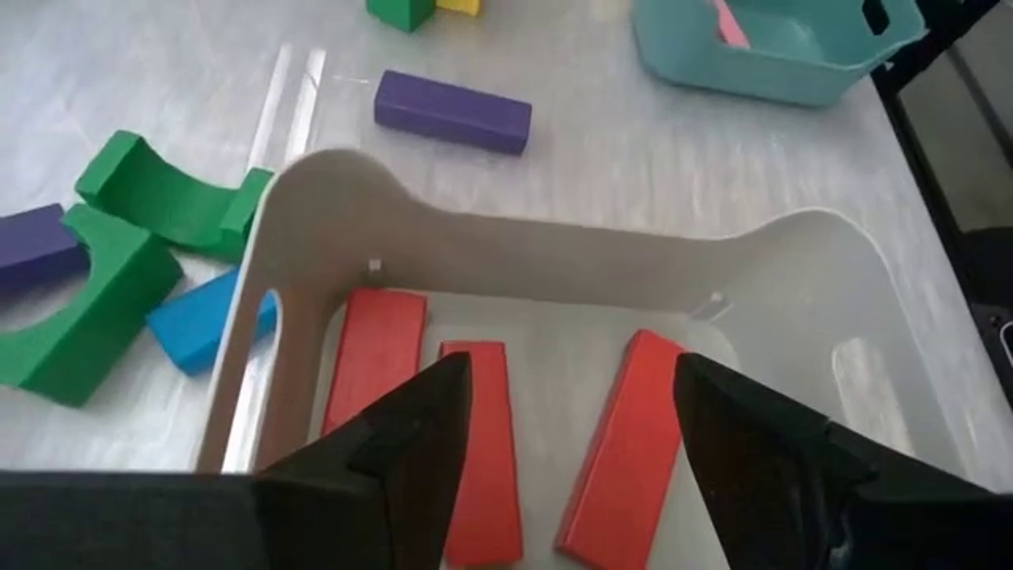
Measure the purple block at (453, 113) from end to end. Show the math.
True size ≈ 7.4 cm
Opposite edges: (375, 95), (528, 131)
Apparent size = √((528 − 375)² + (131 − 95)²) = 157 px
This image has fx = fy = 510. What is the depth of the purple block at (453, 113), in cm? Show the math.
Depth = focal length × true size ÷ apparent size = 510 × 7.4 ÷ 157 = 24.0 cm
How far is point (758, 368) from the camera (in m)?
0.215
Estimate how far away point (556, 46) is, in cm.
30.4
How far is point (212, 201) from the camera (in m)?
0.205
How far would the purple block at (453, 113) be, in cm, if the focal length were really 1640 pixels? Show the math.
Depth = focal length × true size ÷ apparent size = 1640 × 7.4 ÷ 157 = 77.3 cm
